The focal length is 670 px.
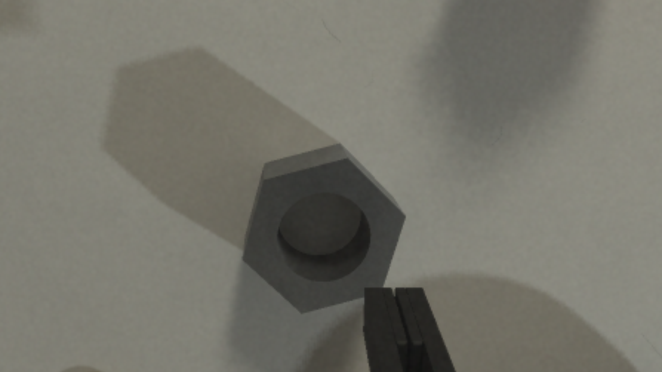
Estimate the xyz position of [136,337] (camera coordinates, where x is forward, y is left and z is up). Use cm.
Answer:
(20.1, 5.8, -4.5)

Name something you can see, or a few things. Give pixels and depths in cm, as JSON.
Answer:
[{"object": "nut", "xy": [336, 267], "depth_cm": 18.8}]

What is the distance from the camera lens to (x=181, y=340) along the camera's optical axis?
20.2 cm

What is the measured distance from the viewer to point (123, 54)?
0.181 metres

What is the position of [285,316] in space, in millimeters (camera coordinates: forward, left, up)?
(203, 14, -39)

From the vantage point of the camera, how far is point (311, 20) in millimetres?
182

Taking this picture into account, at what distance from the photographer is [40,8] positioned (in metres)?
0.176

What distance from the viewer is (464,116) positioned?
0.193 m

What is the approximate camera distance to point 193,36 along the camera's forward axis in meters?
0.181

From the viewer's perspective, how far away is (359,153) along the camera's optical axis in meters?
0.193

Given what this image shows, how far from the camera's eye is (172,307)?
200 mm
